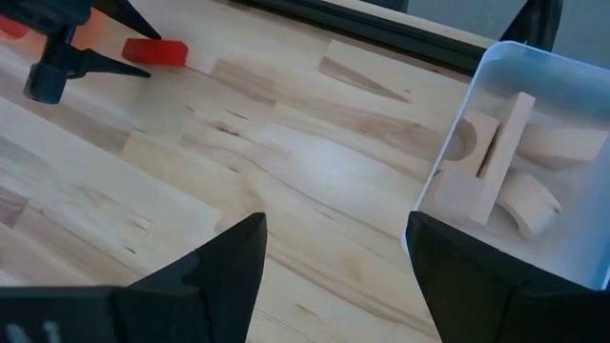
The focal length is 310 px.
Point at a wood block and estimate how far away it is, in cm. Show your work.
Location: (559, 148)
Edge pixels: (560, 170), (563, 128)
Size in pixels = √((563 − 560)² + (170 − 128)²) = 42 px
Physical size ≈ 3.6 cm
Depth = focal length × physical size ÷ size in pixels = 310 × 3.6 ÷ 42 = 26.6 cm
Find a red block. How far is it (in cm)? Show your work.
Location: (147, 51)
Edge pixels: (154, 63), (155, 40)
Size in pixels = √((155 − 154)² + (63 − 40)²) = 23 px
Physical size ≈ 2.8 cm
Depth = focal length × physical size ÷ size in pixels = 310 × 2.8 ÷ 23 = 37.7 cm
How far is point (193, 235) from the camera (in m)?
0.324
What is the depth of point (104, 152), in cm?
36.5
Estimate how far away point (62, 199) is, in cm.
36.2
